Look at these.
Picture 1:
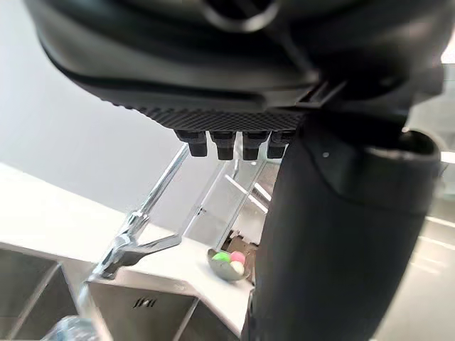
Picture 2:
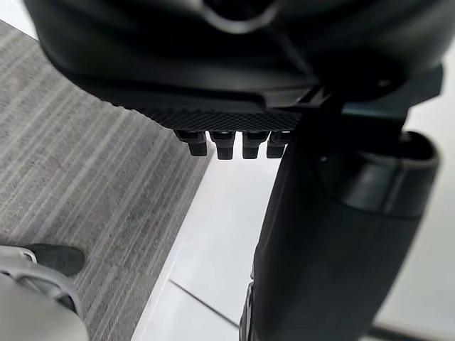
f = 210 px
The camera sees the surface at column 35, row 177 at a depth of 46.9 centimeters.
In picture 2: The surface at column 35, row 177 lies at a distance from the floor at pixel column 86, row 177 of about 9.6 centimeters.
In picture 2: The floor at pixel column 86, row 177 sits 51.3 centimeters from the camera.
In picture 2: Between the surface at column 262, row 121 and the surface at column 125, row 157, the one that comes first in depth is the surface at column 262, row 121.
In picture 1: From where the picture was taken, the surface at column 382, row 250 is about 4.7 centimeters away.
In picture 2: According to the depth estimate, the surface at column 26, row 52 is 50.4 centimeters from the camera.
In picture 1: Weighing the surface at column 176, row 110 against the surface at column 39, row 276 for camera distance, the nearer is the surface at column 176, row 110.
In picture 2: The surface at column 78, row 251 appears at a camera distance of 47.3 centimeters.
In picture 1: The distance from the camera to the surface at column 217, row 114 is 7.4 centimeters.
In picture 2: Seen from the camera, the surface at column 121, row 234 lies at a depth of 52.3 centimeters.
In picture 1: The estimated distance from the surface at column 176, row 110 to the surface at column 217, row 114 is 1.4 centimeters.
